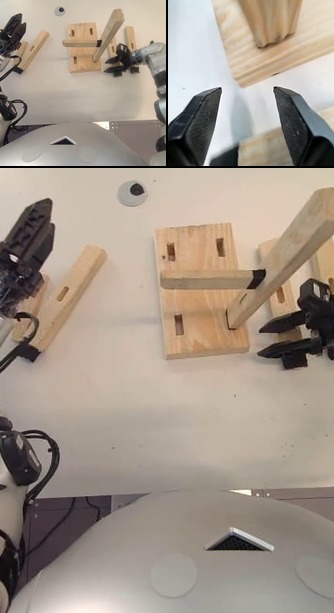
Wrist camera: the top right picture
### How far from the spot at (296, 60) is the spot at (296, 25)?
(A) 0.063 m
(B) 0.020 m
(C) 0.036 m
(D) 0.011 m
C

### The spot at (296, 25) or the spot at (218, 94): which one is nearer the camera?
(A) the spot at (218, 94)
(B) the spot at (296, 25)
A

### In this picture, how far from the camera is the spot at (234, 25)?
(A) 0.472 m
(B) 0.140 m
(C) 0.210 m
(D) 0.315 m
B

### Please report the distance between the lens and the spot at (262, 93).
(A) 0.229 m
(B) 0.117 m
B

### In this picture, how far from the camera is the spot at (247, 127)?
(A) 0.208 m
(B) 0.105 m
B

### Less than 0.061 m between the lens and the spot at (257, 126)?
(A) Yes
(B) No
B

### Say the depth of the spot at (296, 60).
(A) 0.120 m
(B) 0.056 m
A

